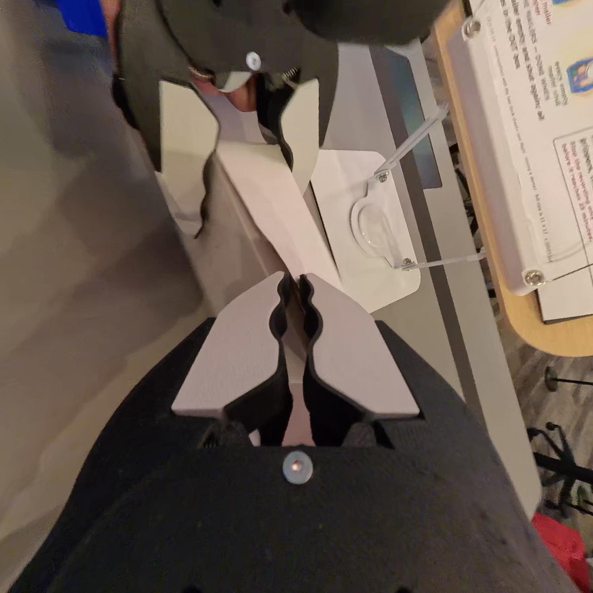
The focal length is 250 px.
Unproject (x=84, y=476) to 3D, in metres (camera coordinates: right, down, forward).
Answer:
(-0.043, 0.037, 0.051)

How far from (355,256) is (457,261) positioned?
0.118 meters

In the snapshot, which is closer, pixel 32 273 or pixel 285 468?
pixel 285 468

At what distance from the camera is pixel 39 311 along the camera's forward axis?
0.177m

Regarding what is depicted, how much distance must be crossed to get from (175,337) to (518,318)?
295mm

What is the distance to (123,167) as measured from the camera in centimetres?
21.4

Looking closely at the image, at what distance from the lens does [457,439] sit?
2.28 inches

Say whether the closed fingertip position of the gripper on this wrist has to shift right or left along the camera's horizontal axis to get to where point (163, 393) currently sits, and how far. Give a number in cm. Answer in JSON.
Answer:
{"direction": "left", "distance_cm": 3.6}

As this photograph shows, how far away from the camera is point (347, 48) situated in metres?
0.388

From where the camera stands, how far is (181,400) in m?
0.065

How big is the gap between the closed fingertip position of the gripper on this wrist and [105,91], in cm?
24.3

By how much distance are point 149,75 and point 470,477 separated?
170 millimetres

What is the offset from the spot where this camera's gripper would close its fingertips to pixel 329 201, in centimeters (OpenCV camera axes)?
(4.2, -11.4, 18.2)

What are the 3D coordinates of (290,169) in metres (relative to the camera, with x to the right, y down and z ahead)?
(-0.004, -0.088, 0.172)

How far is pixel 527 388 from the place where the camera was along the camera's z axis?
217.0 centimetres

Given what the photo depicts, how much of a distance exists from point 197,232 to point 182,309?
8.2 cm

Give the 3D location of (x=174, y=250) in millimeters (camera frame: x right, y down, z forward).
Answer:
(-111, -42, 227)

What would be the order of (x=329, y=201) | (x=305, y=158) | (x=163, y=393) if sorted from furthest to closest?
1. (x=329, y=201)
2. (x=305, y=158)
3. (x=163, y=393)

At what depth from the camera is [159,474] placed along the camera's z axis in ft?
0.157

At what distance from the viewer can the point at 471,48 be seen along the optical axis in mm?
181

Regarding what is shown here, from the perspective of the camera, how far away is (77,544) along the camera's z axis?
4.2cm

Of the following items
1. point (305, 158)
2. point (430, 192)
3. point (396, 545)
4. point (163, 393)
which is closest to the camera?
point (396, 545)

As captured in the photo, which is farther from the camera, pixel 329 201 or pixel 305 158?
pixel 329 201

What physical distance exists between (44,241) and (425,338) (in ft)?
1.510

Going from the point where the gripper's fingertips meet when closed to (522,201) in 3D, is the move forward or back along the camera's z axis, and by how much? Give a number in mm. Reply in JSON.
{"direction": "forward", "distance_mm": 43}

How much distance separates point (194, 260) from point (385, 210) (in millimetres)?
294
